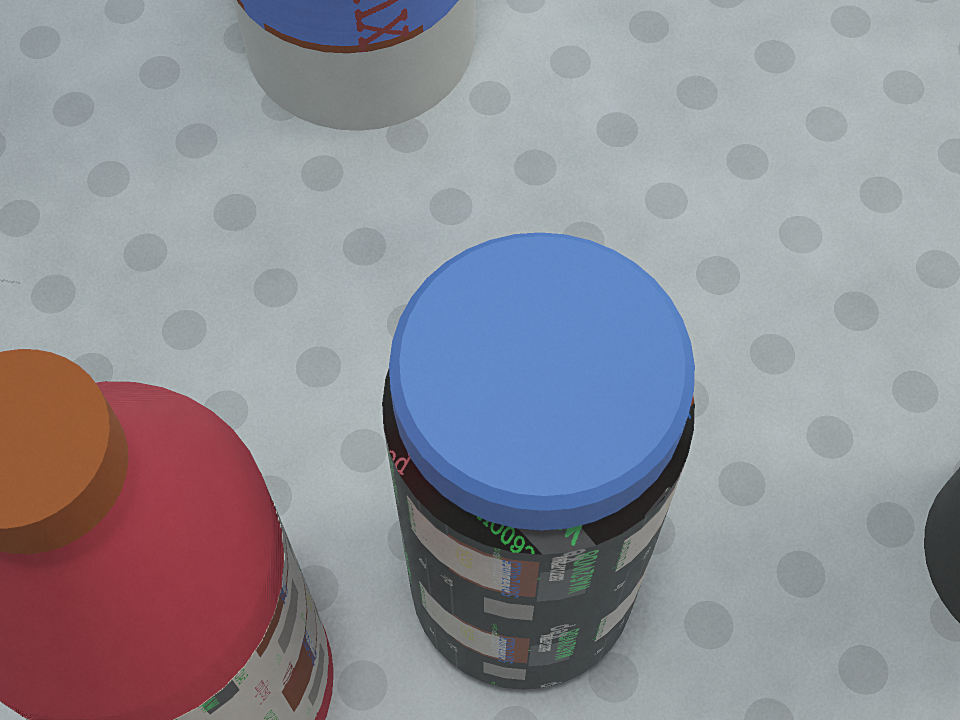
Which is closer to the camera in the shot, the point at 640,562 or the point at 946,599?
the point at 640,562

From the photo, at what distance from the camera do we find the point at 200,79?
460 mm

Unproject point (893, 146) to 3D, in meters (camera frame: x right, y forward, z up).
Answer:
(0.131, 0.449, 0.068)

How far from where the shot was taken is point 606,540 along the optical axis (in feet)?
0.866

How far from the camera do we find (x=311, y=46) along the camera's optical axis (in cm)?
41.5

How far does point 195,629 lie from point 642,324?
0.098m

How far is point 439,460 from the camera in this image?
0.250m

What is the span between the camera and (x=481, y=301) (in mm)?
263

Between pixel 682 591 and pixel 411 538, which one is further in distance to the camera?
pixel 682 591

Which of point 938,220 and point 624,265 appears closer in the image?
point 624,265

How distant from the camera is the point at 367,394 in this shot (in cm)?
41.3

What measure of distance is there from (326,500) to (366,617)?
36 millimetres

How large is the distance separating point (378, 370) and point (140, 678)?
0.176 meters

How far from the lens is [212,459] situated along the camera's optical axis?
262 millimetres

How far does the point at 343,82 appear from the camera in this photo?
0.429 metres

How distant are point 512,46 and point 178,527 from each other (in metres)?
0.264

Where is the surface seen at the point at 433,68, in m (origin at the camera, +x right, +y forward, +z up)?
(-0.014, 0.438, 0.090)
